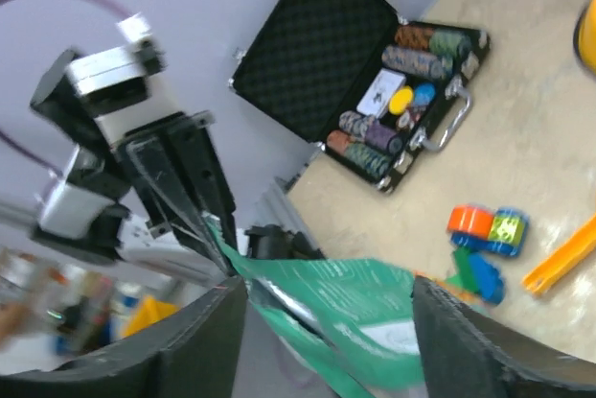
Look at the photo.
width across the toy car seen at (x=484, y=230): 0.048 meters
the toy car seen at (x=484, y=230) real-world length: 0.092 meters
